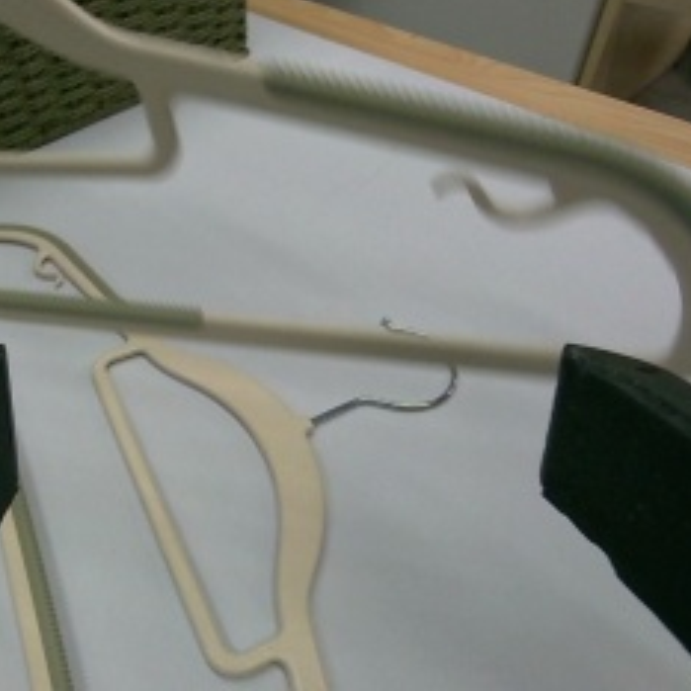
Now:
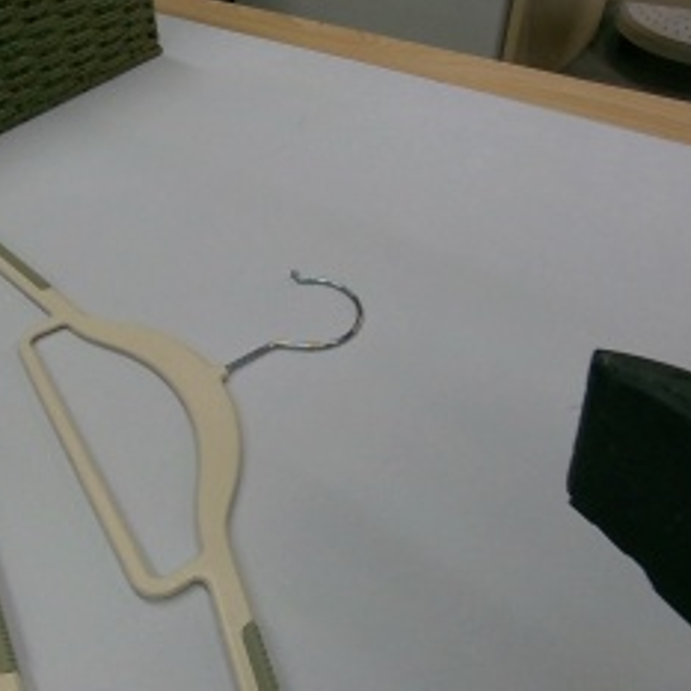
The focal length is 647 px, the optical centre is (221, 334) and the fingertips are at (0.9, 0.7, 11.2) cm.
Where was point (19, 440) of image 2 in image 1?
[90, 473]
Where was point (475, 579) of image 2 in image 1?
out of view
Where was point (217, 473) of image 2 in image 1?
[299, 538]
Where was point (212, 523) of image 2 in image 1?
[292, 597]
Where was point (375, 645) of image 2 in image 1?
out of view
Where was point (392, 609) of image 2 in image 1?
out of view
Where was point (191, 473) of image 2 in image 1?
[271, 535]
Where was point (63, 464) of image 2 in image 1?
[136, 508]
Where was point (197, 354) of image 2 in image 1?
[280, 401]
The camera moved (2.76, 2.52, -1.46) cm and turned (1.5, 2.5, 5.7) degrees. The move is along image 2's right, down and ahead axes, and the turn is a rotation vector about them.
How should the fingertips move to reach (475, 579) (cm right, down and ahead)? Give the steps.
In image 1: out of view, so can't triangulate
Depth by eye ≈ 21.2 cm
Right of the camera = (x - centre x) · depth / focal length = (475 - 221) · 21.2 / 647 = 8.3 cm
Down from the camera = (y - centre y) · depth / focal length = (579 - 334) · 21.2 / 647 = 8.0 cm
Offset = (right, down, depth) - fingertips = (8.3, 8.0, 21.2) - (0.9, 0.7, 11.2) = (7.4, 7.3, 10.0) cm
Is that point where the fingertips would close? no
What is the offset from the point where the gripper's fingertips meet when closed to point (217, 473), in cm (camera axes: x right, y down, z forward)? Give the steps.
In image 1: (299, 538)
Lens distortion: small
With the camera's turn undone = (299, 538) rotated by (-1.5, -2.5, -5.7) degrees = (292, 548)
Shift in x = 292 - 217 = 75 px
Pixels from centre = 292 - 221 = 71 px
Depth = (focal length · move right - pixels from centre · move ahead) / shift = (647 · 2.76 - 71 · (-1.46)) / 75 = (1785.72 - (-103.66)) / 75 = 1889.38 / 75 = 25.2 cm
Right of the camera = (x - centre x) · depth / focal length = (217 - 221) · 25.2 / 647 = -0.2 cm
Down from the camera = (y - centre y) · depth / focal length = (473 - 334) · 25.2 / 647 = 5.4 cm
Offset = (right, down, depth) - fingertips = (-0.2, 5.4, 25.2) - (0.9, 0.7, 11.2) = (-1.1, 4.7, 14.0) cm
Is that point where the fingertips would close? no
